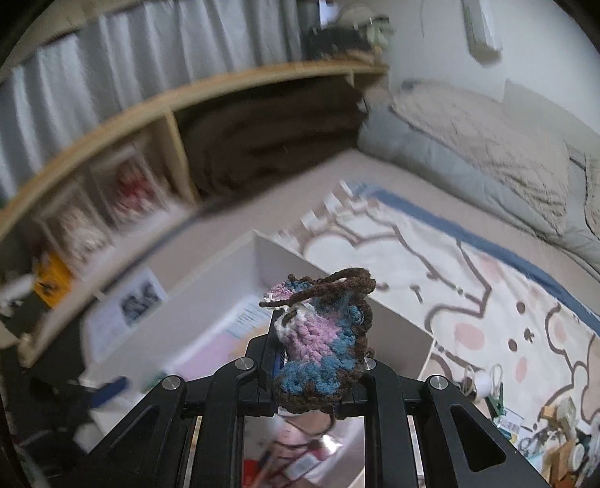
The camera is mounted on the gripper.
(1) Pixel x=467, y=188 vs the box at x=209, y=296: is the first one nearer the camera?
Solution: no
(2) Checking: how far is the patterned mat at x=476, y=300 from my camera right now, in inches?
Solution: 13.2
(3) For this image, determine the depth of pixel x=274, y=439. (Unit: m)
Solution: 0.203
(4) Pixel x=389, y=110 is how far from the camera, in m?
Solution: 0.631
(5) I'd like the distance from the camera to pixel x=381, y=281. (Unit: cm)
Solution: 38.9
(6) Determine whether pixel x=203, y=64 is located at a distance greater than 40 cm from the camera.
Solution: yes
